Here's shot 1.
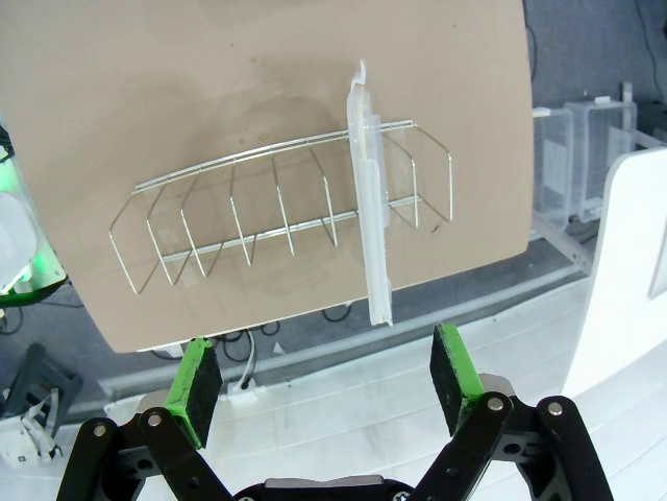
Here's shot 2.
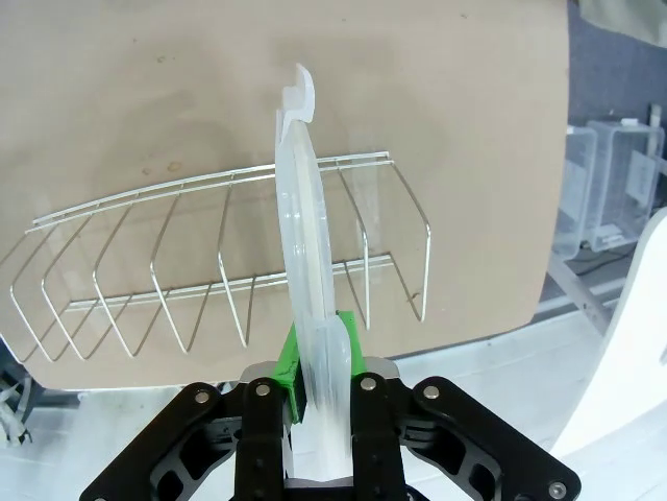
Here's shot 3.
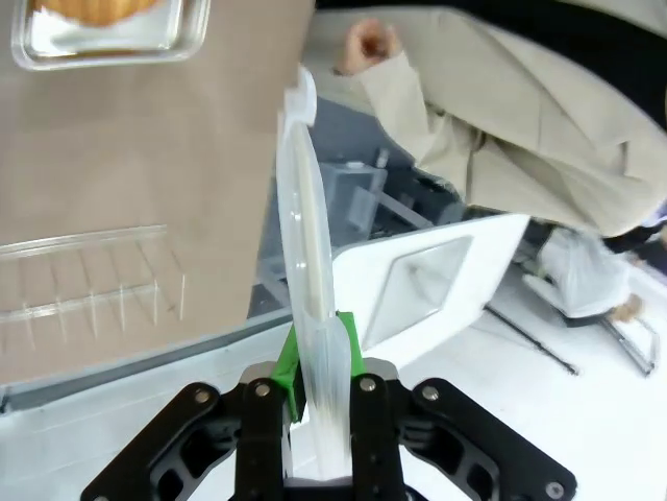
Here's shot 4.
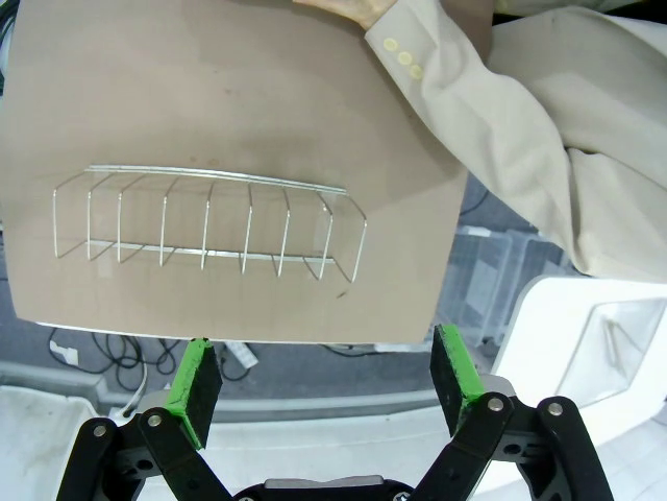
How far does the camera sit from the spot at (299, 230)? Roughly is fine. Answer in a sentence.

The camera is 0.44 metres from the spot at (299, 230).

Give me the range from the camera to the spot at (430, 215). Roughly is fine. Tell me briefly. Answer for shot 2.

Roughly 0.29 metres.

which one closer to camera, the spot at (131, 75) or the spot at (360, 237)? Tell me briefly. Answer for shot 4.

Closer: the spot at (131, 75)

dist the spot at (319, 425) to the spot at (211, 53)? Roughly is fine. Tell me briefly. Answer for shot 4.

roughly 1.57 metres

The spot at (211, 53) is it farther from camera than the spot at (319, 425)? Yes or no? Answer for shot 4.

no

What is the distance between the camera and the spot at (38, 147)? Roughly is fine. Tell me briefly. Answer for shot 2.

Roughly 0.22 metres from the viewpoint.

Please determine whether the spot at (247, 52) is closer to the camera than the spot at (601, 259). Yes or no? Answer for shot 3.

yes

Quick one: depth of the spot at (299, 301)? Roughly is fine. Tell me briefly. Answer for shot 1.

0.46 metres or so.

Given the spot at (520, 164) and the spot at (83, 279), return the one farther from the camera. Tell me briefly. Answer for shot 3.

The spot at (520, 164).

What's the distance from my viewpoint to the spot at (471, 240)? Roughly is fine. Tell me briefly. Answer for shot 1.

Around 0.46 metres.

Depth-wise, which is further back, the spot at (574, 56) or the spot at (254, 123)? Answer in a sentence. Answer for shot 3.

The spot at (254, 123) is deeper.

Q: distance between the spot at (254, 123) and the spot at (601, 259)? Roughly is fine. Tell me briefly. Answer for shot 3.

Best guess: 2.63 metres.

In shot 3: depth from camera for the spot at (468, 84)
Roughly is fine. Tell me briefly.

0.41 metres, roughly.

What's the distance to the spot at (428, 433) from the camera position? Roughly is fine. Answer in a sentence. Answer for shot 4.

It's roughly 1.59 metres from the lens.

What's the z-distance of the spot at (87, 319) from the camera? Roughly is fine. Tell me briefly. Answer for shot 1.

Roughly 1.41 metres from the viewpoint.

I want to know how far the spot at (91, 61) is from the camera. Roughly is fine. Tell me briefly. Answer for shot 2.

About 0.20 metres.

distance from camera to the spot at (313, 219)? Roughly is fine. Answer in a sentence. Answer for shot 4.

I'd estimate 0.44 metres.

